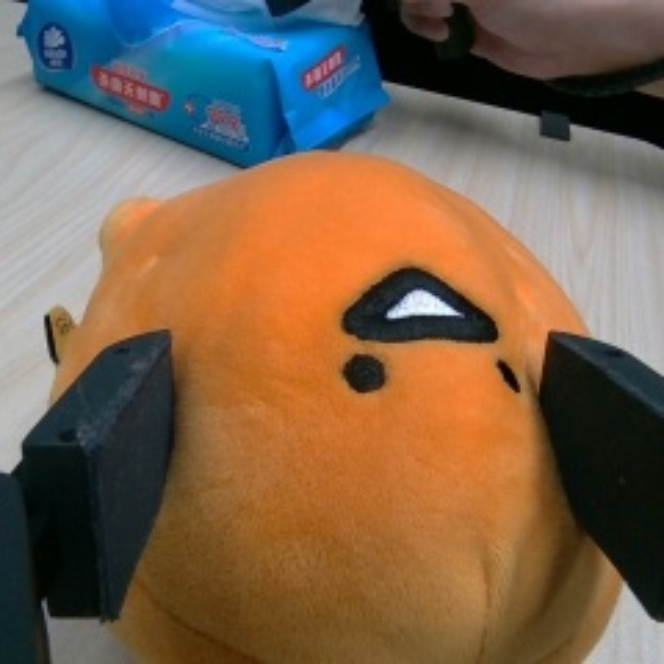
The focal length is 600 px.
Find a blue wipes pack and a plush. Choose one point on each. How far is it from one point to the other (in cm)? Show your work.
Blue wipes pack: pixel (258, 89), depth ≈ 30.8 cm
Plush: pixel (366, 538), depth ≈ 7.8 cm
Gap in the image plane ≈ 15.5 cm
Depth gap = 30.8 - 7.8 = 23.0 cm
Total distance = sqrt(gap in the image plane^2 + depth gap^2) = sqrt(15.5^2 + 23.0^2) = 27.7 cm
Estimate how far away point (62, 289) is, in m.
0.25
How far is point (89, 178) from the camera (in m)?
0.32
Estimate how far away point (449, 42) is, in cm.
37.9
